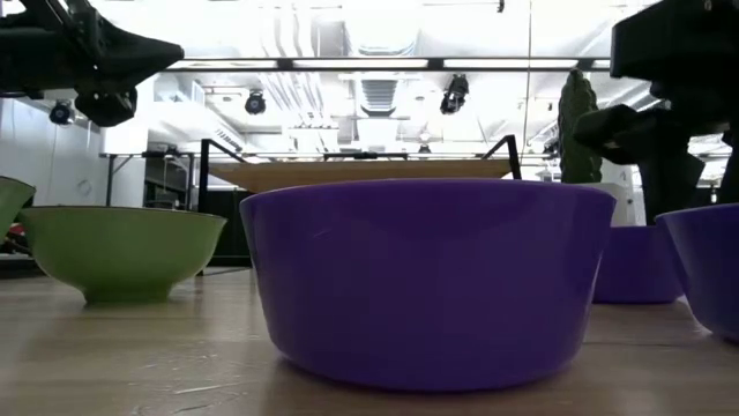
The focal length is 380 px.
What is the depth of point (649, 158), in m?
0.26
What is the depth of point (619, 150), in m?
0.33
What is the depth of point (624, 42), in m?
0.23
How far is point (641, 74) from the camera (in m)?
0.24
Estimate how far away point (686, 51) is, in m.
0.20
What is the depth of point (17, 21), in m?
0.35
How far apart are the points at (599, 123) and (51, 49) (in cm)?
47.7
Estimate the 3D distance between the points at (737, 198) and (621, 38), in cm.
11.1
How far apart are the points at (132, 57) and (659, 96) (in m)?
0.45
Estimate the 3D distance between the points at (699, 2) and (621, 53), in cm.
4.2
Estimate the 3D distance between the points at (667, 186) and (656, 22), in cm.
10.5
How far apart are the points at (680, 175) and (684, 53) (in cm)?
8.7
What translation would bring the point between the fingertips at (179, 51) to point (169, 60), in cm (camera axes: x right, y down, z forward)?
-0.9, 1.1, -0.4
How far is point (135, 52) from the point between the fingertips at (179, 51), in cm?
4.2
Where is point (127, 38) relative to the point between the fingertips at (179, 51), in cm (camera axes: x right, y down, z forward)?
-4.0, -0.3, -2.4
